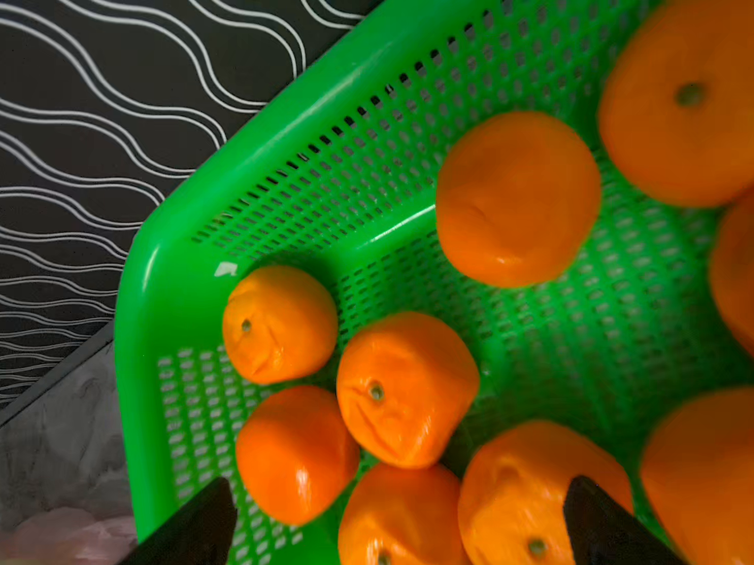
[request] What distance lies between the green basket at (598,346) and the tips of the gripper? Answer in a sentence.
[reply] The straight-line distance between the gripper tips and the green basket at (598,346) is 12.7 cm.
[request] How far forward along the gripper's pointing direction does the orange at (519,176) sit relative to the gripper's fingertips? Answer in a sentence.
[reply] Measured along the approach axis, the fingertips are short of the orange at (519,176) by 9.1 cm.
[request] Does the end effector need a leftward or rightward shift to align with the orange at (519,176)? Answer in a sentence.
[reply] The orange at (519,176) is positioned to the gripper's right.
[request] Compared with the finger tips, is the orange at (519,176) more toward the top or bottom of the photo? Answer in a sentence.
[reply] The orange at (519,176) is nearer the top of the photo than the finger tips.
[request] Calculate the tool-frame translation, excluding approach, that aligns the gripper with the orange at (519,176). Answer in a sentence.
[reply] To center the orange at (519,176) on the tool axis, the gripper moves 4.8 cm right and 6.7 cm up.
